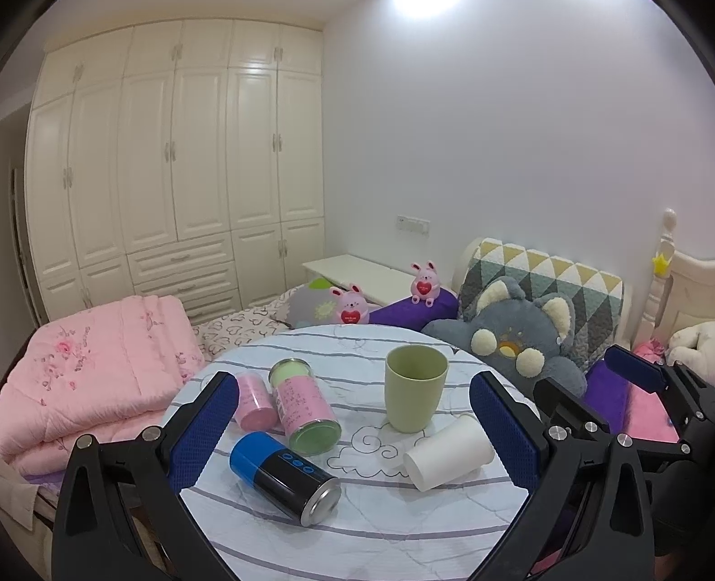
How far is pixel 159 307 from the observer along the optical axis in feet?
3.831

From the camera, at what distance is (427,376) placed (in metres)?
0.349

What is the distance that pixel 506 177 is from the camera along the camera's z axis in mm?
1040

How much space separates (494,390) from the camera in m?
0.088

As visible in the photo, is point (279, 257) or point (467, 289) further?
point (279, 257)

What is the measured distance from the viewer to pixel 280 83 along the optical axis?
1630 mm

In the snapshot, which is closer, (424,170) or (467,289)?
(467,289)

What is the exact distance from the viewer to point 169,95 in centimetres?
118.7

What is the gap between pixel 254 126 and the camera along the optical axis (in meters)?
1.656

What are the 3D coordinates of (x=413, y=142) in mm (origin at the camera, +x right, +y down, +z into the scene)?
(313, -830, 1386)

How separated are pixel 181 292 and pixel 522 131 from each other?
7.236 ft

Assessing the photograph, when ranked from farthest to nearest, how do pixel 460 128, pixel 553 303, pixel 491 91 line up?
pixel 460 128 → pixel 491 91 → pixel 553 303

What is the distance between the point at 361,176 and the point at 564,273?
140.7 centimetres

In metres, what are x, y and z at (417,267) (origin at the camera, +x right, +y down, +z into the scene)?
(0.227, -0.087, 1.045)

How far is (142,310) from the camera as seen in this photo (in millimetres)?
1027

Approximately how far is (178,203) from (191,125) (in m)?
0.551

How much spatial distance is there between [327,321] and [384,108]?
1315 millimetres

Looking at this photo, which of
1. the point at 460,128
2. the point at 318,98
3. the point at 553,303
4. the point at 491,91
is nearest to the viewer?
the point at 553,303

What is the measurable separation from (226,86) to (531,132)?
6.215ft

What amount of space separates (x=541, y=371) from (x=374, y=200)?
4.640 ft

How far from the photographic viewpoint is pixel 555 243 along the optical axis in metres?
0.936

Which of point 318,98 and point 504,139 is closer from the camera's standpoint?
point 504,139

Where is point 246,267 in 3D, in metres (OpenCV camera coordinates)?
(-0.825, -0.172, 1.957)
